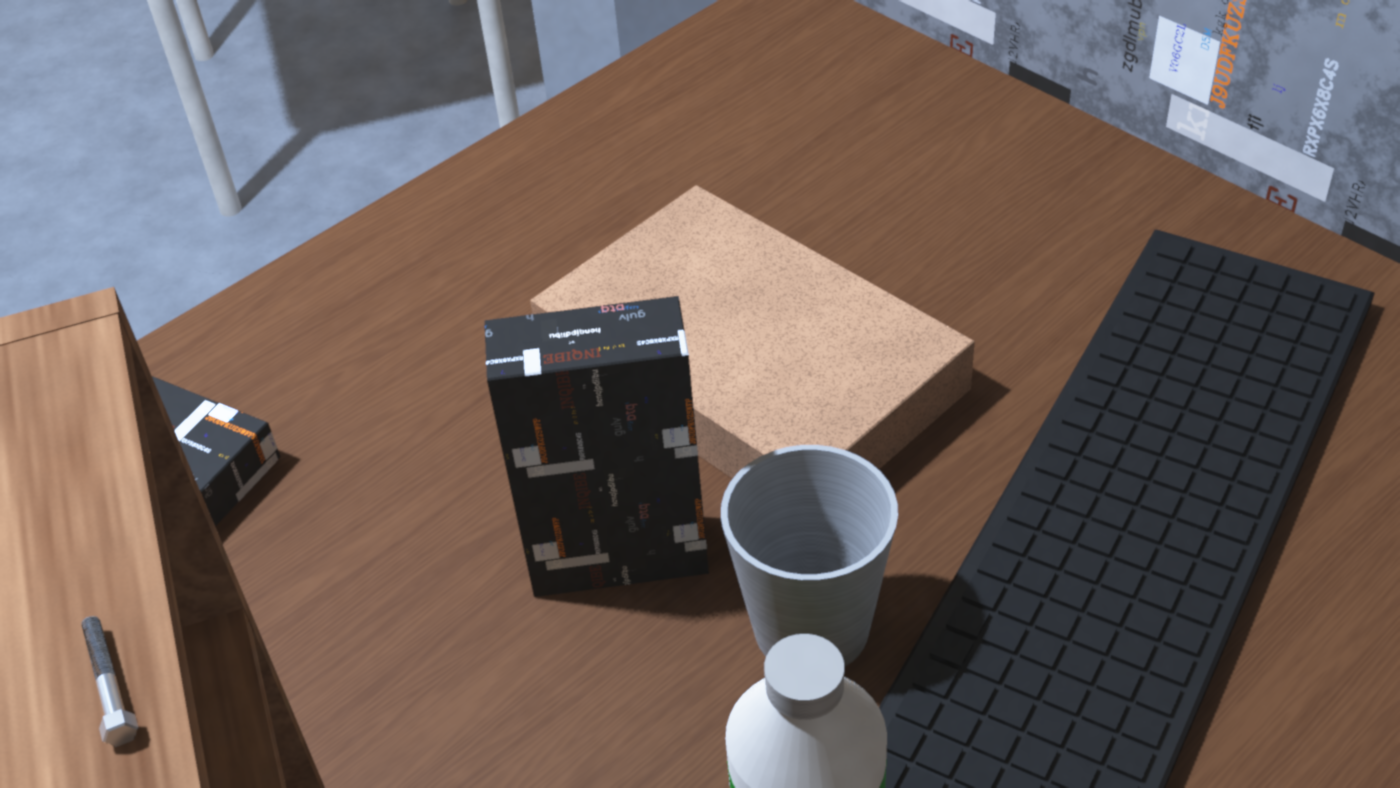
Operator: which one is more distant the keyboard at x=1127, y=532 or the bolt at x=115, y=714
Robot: The keyboard.
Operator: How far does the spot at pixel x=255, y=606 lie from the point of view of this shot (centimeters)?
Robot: 85.3 centimetres.
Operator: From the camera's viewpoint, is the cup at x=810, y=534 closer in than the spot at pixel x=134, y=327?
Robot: Yes.
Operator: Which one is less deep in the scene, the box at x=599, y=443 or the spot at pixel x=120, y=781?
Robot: The spot at pixel x=120, y=781.
